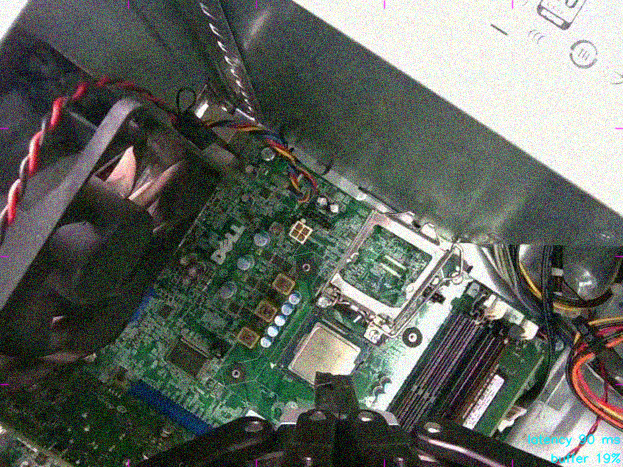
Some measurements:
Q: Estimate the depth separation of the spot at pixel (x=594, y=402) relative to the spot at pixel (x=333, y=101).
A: about 67 mm
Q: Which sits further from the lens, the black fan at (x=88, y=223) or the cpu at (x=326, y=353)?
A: the cpu
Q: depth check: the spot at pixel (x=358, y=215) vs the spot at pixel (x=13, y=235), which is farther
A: the spot at pixel (x=358, y=215)
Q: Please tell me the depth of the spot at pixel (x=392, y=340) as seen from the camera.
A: about 228 mm
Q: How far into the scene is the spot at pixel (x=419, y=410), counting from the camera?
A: about 222 mm
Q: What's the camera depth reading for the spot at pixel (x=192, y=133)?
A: about 128 mm
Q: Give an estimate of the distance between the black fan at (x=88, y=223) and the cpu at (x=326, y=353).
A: about 149 mm
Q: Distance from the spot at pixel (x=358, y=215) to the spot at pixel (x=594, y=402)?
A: about 157 mm
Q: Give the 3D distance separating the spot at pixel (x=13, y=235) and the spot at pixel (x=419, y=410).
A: about 214 mm
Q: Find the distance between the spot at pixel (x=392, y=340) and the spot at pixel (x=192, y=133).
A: about 164 mm
